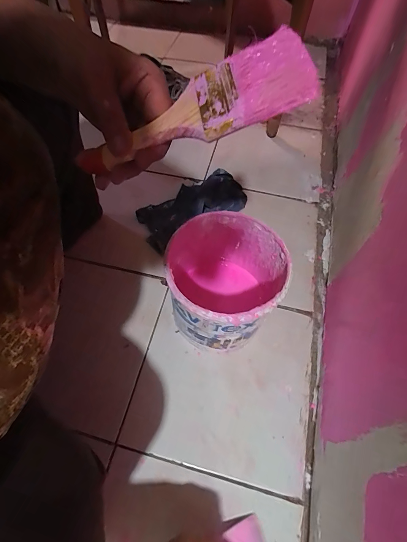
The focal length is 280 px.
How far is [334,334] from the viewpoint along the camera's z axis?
565 mm

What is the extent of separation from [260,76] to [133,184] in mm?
594

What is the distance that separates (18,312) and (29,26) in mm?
236

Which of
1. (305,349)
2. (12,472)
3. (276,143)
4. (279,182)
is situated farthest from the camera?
(276,143)

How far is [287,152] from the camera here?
2.537ft

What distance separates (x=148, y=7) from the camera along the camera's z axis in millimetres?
1022

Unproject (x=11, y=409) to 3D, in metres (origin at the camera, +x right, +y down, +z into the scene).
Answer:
(-0.126, 0.090, 0.185)

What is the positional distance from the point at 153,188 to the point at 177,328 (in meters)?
0.375

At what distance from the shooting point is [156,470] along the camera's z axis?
0.435 metres

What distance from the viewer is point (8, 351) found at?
18.0 centimetres

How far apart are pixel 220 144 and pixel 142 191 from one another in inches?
9.05

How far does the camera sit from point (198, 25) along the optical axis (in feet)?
3.334

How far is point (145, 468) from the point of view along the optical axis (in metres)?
0.435

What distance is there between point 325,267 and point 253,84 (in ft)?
1.661

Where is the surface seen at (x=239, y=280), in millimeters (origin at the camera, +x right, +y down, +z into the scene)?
(70, 17, 553)

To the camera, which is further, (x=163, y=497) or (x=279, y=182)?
(x=279, y=182)

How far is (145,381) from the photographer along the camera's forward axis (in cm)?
49.9

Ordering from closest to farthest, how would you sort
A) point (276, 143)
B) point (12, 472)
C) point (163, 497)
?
point (12, 472)
point (163, 497)
point (276, 143)

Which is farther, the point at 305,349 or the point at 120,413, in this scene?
the point at 305,349

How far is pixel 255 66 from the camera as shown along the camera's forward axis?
7.18 inches

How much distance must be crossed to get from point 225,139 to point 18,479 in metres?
0.719

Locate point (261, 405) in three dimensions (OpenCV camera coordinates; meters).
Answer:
(0.097, 0.223, 0.483)

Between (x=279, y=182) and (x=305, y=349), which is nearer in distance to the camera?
(x=305, y=349)
